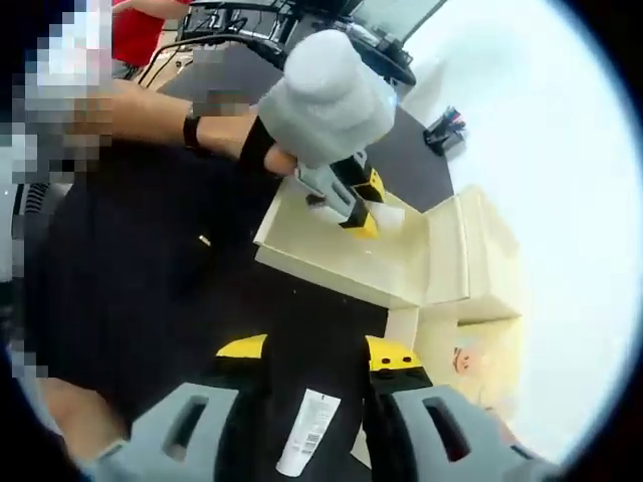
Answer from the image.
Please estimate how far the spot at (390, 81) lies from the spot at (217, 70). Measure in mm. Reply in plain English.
distance from the spot at (390, 81) to the spot at (217, 70) is roughly 1117 mm

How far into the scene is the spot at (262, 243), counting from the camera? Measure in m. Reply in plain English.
The spot at (262, 243) is at a depth of 0.171 m.

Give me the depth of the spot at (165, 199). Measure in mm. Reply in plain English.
The distance from the camera to the spot at (165, 199) is 187 mm.

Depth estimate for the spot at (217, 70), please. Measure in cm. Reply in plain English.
The spot at (217, 70) lies at roughly 28.0 cm from the camera.

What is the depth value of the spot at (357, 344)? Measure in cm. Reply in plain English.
The range from the camera to the spot at (357, 344) is 23.0 cm.

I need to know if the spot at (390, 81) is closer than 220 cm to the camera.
yes

